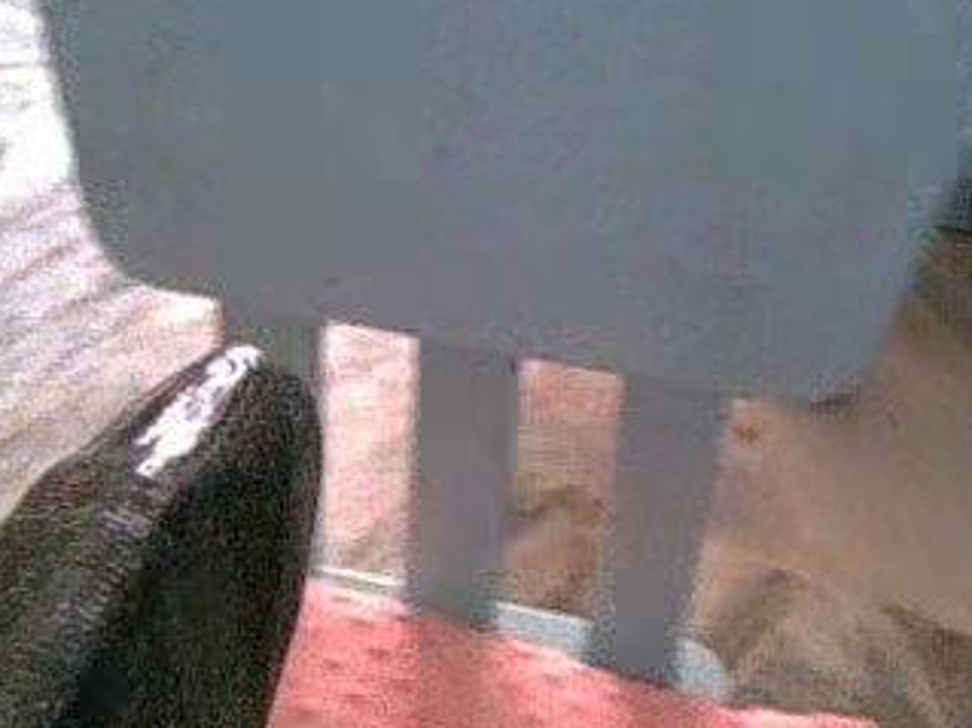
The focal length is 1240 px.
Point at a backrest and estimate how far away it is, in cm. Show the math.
Position in the image: (504, 120)
Endpoints: (61, 81), (872, 346)
Span in the image = √((872 - 61)² + (346 - 81)²) = 853 px
True span ≈ 34.1 cm
Depth = focal length · true span / span in the image = 1240 · 34.1 / 853 = 49.6 cm
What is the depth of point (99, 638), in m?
0.064
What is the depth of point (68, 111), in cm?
50.1
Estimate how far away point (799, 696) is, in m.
0.947
